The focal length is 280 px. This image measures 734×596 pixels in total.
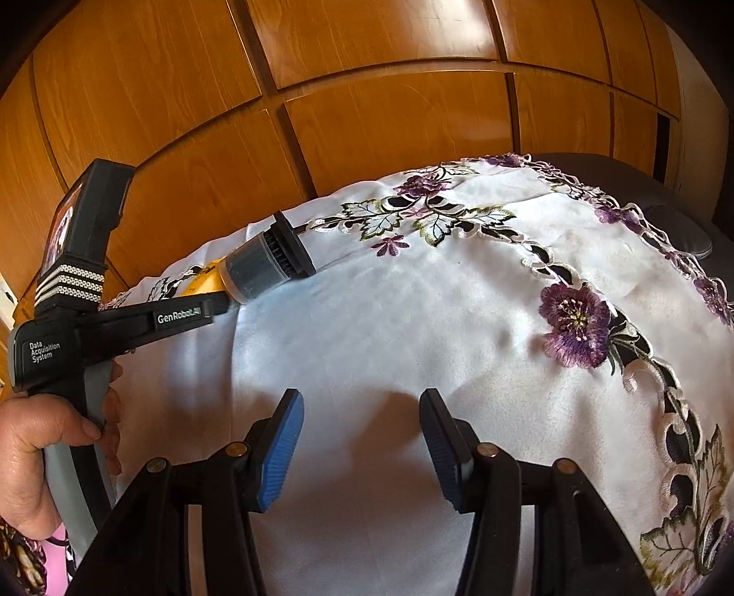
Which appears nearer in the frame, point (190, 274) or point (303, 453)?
point (303, 453)

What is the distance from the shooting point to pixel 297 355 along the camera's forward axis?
0.163 metres

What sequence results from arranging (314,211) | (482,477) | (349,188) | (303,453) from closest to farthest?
(482,477)
(303,453)
(314,211)
(349,188)

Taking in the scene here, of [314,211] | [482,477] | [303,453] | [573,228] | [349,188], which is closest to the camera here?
[482,477]

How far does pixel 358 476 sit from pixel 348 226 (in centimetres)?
21.9

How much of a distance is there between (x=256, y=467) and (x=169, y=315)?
93mm

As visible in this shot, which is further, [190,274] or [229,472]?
[190,274]

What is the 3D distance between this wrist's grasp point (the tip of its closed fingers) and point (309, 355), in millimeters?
48

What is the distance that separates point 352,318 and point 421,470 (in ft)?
0.328

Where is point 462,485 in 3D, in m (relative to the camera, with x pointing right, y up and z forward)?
(0.027, -0.044, 0.063)

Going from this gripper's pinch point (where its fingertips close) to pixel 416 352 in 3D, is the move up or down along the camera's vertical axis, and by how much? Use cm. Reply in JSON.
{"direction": "up", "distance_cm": 2.0}

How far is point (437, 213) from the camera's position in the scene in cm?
24.2

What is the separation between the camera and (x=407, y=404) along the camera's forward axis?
0.126 metres

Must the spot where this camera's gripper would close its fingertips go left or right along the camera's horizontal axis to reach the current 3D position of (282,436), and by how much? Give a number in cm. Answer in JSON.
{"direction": "left", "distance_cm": 2.8}

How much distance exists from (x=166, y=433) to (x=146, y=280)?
308 mm

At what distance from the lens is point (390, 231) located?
0.778 ft

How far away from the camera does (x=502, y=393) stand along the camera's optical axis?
0.116 metres

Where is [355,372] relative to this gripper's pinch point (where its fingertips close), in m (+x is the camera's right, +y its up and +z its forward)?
(-0.004, 0.009, 0.017)

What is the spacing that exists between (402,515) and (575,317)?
13.5cm

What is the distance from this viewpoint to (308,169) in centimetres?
36.7

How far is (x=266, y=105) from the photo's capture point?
0.936 feet

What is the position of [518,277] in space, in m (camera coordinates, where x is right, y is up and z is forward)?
(0.101, 0.027, 0.160)

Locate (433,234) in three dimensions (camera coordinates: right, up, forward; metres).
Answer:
(0.058, 0.069, 0.216)

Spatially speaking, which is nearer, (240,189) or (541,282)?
(541,282)

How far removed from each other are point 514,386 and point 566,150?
0.601 meters

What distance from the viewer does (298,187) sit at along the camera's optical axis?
38.2cm

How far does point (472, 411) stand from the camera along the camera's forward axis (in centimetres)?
11.5
